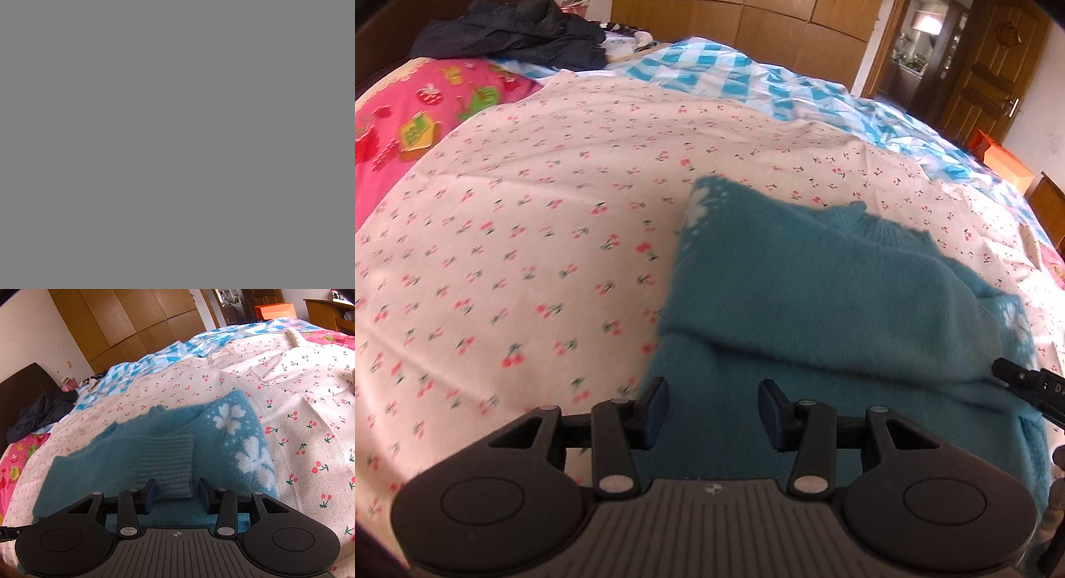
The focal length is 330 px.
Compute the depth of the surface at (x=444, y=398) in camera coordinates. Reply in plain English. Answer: From the look of it, the surface at (x=444, y=398) is 14.3 cm from the camera.
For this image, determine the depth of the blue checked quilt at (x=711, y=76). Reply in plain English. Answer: The depth of the blue checked quilt at (x=711, y=76) is 59.7 cm.
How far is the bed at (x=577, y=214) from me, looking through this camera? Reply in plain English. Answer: Along the camera's viewing axis, the bed at (x=577, y=214) is 24.9 cm out.
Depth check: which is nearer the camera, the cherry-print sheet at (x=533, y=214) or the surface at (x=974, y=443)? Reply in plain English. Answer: Of the cherry-print sheet at (x=533, y=214) and the surface at (x=974, y=443), the one in front from the camera's view is the surface at (x=974, y=443).
